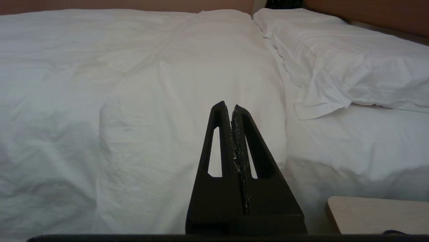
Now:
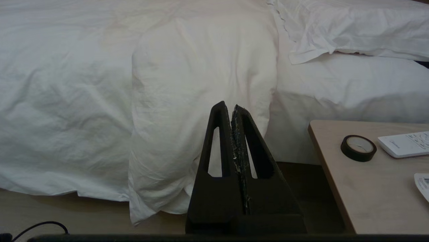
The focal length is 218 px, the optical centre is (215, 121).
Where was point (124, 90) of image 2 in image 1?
[90, 151]
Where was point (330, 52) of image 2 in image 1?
[346, 107]
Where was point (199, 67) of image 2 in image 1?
[186, 131]
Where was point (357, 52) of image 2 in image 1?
[374, 104]
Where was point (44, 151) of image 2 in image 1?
out of view
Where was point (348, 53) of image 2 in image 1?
[364, 106]
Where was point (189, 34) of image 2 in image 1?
[175, 83]
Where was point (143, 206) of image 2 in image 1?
out of view
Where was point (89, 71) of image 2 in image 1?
[48, 125]
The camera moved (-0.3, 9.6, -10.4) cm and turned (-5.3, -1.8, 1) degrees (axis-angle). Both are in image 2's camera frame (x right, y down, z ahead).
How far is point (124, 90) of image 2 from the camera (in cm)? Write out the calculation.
Same point in image 1: (90, 151)
Lens distortion: small
Without the rotation = (90, 151) rotated by (5.3, 1.8, -1) degrees = (100, 132)
Parallax in y = 132 - 90 = 42 px
Pixels from centre = 132 - 121 = 11 px
Depth = (focal length × move down - pixels from centre × move ahead) / parallax = (218 × 9.6 - 11 × (-10.4)) / 42 = (2092.8 - (-114.4)) / 42 = 2207.2 / 42 = 52.6 cm
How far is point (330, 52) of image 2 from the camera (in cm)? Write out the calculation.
Same point in image 1: (346, 107)
Lens distortion: small
Without the rotation = (346, 107) rotated by (5.3, 1.8, -1) degrees = (357, 84)
Parallax in y = 84 - 52 = 32 px
Pixels from centre = 84 - 121 = -37 px
Depth = (focal length × move down - pixels from centre × move ahead) / parallax = (218 × 9.6 - (-37) × (-10.4)) / 32 = (2092.8 - 384.8) / 32 = 1708 / 32 = 53.4 cm
